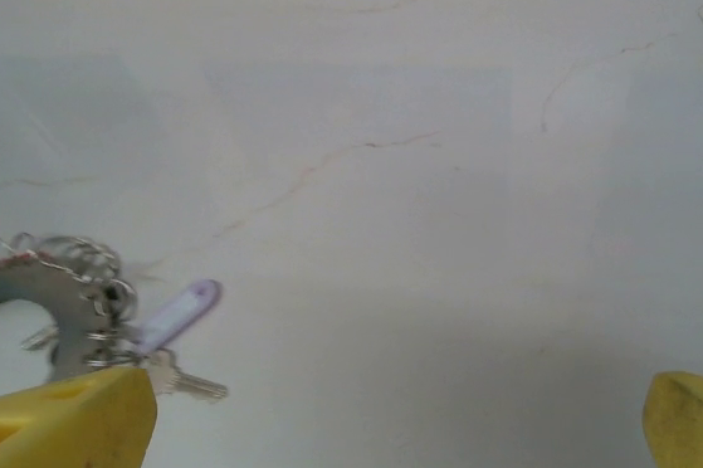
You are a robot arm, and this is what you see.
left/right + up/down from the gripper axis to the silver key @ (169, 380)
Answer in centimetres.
11 to the left, 10 down
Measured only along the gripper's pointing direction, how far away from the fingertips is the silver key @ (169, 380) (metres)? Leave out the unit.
0.10
